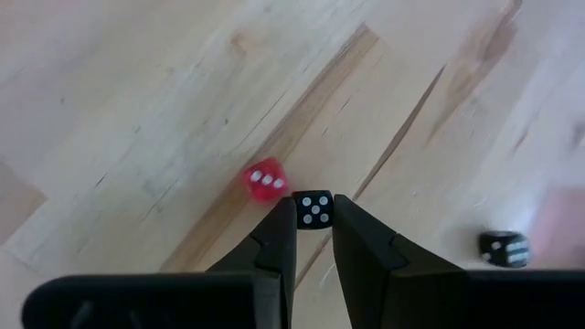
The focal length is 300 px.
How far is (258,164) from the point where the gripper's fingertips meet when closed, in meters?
0.030

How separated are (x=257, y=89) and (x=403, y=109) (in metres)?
0.067

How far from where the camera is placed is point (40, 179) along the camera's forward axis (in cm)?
9.9

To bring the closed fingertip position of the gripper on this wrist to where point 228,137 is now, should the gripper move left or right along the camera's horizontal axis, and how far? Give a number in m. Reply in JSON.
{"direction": "left", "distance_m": 0.035}

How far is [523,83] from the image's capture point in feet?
0.505

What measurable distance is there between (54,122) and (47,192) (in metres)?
0.024

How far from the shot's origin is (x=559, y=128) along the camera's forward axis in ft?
0.515

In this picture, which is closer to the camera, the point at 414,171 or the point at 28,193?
the point at 28,193

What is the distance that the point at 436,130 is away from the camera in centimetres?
13.8

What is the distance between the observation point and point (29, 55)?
10.2 cm

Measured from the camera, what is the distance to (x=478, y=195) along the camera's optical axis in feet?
0.459

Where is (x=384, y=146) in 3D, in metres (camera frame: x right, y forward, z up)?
(0.041, 0.131, 0.008)

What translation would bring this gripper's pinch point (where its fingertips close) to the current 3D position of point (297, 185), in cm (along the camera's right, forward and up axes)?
(-0.8, 1.1, 1.0)

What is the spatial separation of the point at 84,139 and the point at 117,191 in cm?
2.1

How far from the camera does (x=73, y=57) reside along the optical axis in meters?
0.105

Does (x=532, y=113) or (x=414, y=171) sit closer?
(x=414, y=171)

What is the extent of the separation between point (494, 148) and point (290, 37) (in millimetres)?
112

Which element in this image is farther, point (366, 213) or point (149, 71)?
point (149, 71)

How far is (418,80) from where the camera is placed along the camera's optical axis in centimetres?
13.9

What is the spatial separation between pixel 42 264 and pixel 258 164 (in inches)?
3.06

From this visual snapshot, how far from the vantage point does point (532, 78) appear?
0.512 feet

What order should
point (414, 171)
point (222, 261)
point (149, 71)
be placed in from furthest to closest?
point (414, 171), point (149, 71), point (222, 261)

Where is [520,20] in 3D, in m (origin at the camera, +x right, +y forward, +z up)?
(0.123, 0.158, 0.077)

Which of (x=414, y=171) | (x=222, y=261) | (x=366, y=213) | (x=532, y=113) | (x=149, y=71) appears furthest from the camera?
(x=532, y=113)

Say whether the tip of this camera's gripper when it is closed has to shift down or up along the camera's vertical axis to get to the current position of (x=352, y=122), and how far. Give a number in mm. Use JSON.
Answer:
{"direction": "up", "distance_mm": 36}

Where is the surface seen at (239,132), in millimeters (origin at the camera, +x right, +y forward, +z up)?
(-20, 116, 12)

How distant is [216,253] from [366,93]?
91mm
